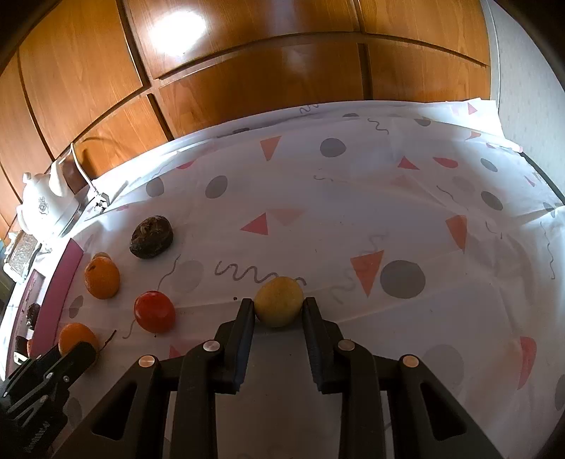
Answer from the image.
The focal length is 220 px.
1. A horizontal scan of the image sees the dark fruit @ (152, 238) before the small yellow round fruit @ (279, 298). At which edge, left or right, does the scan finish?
right
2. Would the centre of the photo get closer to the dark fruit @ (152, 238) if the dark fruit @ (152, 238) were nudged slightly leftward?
no
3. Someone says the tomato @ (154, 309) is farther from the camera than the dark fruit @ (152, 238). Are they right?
no
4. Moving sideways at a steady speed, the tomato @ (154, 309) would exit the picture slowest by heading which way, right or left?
right
